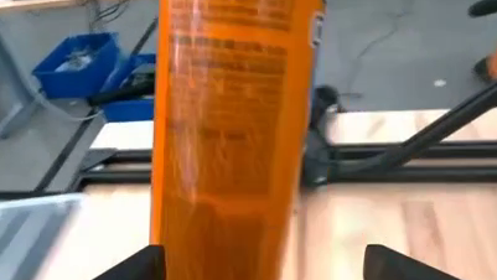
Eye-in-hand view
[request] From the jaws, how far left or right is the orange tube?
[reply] left 1.1 cm
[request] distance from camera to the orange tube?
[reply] ~11.3 cm
